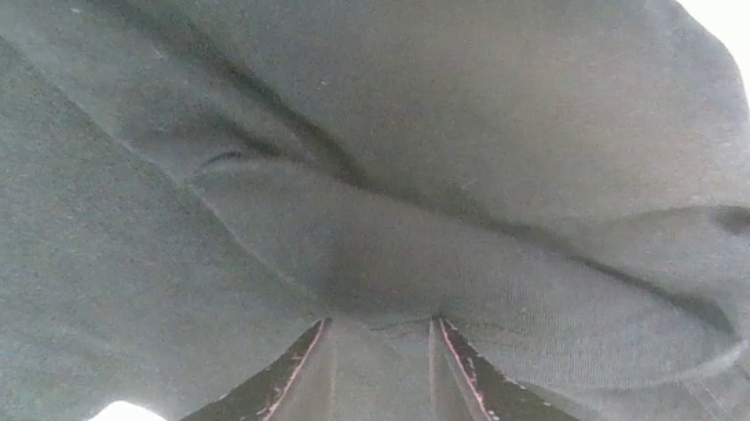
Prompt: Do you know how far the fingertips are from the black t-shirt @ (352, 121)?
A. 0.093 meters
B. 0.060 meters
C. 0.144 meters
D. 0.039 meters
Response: B

